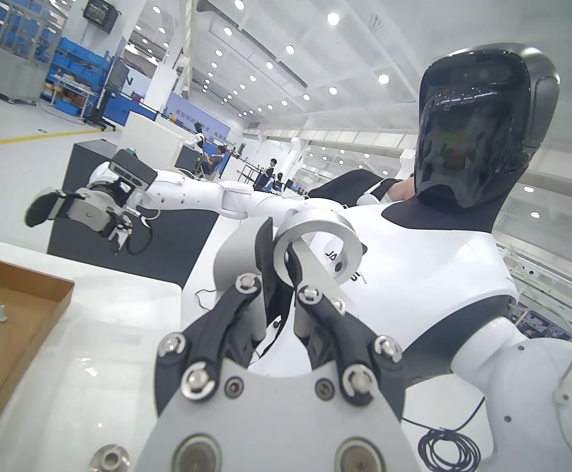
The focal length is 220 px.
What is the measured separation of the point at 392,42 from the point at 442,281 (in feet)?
18.455

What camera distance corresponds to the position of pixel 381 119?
5.944m

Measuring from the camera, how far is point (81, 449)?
0.284 metres

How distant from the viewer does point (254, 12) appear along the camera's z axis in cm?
464.8

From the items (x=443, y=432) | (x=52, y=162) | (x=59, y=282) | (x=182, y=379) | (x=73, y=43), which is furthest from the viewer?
(x=73, y=43)

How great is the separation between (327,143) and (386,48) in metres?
3.029

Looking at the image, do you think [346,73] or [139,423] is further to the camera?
[346,73]

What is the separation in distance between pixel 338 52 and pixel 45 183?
5.963 m

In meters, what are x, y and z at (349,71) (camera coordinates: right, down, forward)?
(1.744, -4.130, 5.085)

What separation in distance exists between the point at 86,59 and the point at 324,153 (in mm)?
6456

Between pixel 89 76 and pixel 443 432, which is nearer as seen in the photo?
pixel 443 432

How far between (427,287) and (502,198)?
0.204m

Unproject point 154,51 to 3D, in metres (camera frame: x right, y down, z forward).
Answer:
(-3.598, -5.398, 5.748)

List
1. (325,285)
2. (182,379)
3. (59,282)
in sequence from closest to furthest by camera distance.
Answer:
(182,379) → (325,285) → (59,282)

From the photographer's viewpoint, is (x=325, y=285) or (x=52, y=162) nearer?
(x=325, y=285)

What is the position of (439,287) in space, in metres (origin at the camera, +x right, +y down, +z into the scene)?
(0.193, 0.059, 0.250)

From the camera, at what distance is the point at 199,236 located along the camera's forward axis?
1.326m

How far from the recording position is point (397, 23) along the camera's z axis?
142.20 inches

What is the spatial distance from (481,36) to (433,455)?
217.00 inches

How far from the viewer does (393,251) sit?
294mm

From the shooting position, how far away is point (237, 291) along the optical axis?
0.086 metres

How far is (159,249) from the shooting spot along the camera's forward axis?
1.274 m

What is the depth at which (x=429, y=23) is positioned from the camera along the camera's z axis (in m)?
3.318
